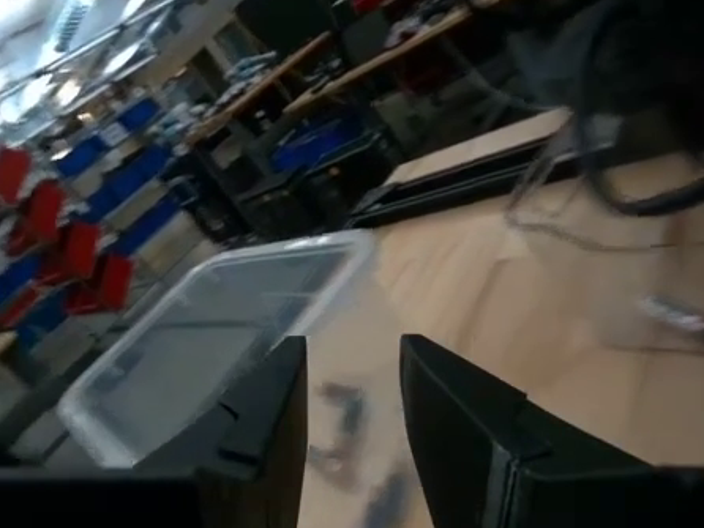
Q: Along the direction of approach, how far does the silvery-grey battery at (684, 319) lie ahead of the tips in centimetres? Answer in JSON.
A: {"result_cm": 16.9}
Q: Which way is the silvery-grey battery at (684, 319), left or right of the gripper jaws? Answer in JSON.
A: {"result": "right"}
